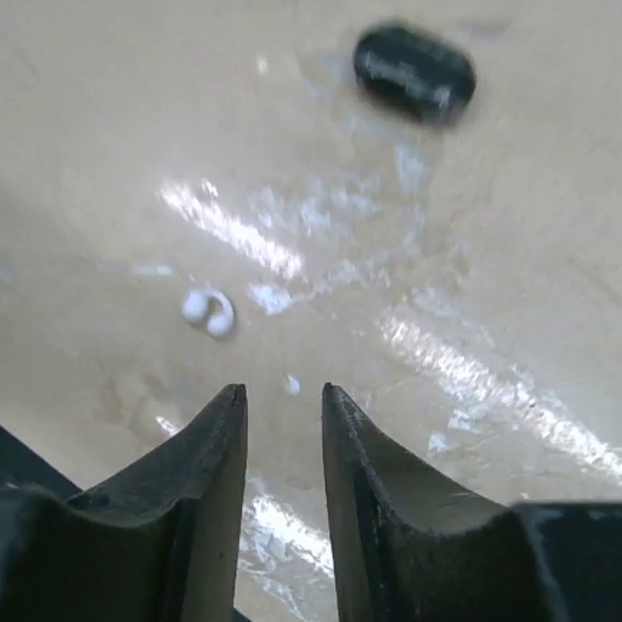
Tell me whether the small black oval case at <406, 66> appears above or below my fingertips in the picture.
Above
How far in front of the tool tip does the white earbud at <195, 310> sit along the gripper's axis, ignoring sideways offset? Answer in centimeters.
11.8
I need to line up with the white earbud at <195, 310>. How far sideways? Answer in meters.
left by 0.048
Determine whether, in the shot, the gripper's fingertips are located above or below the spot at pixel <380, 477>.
Above
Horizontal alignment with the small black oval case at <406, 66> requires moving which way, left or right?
right
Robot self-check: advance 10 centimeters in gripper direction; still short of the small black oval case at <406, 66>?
Yes
